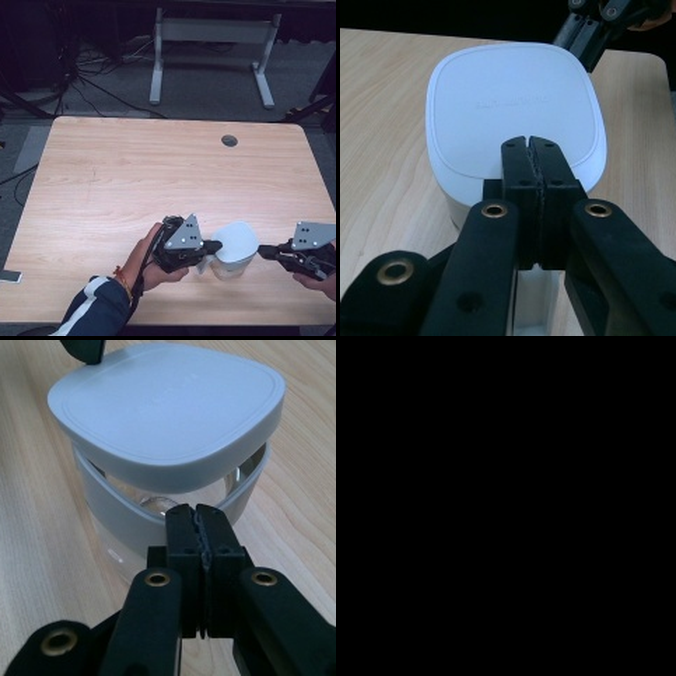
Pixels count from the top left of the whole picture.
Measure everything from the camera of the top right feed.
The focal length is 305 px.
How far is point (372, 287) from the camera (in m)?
0.06
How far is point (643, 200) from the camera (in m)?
0.25
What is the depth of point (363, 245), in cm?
23.0
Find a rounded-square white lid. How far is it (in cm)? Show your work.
Position in the image: (513, 105)
Edge pixels: (427, 147), (596, 100)
Span in the image = √((596 - 427)² + (147 - 100)²) = 175 px
Physical span ≈ 7.8 cm
Distance from the camera = focal length × physical span / span in the image = 305 × 7.8 / 175 = 13.6 cm
